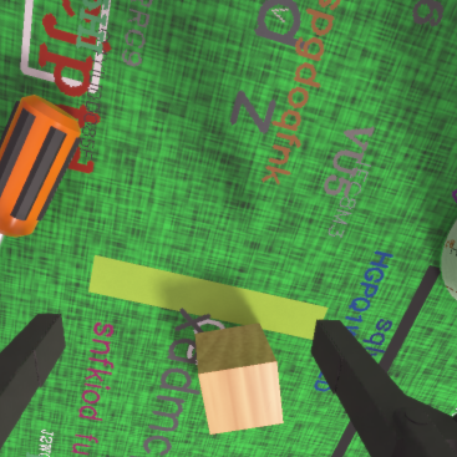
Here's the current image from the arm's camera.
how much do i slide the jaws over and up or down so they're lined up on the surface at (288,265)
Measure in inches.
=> Right: 2 inches, then up: 0 inches
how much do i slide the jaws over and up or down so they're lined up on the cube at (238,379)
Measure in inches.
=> Right: 1 inch, then down: 1 inch
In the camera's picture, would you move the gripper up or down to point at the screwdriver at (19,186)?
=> Up
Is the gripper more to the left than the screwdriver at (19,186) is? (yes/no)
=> No
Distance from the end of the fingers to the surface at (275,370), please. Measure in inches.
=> 2 inches
